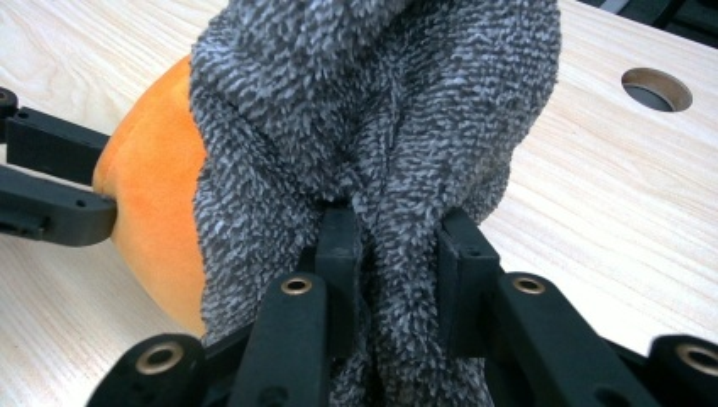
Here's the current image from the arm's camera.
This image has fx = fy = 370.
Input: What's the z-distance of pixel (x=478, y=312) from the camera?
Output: About 7.5 cm.
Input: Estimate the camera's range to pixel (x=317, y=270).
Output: About 7.3 cm.
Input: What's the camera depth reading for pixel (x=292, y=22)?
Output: About 7.6 cm.
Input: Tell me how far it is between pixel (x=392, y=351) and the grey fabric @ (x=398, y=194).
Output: About 3.5 cm.
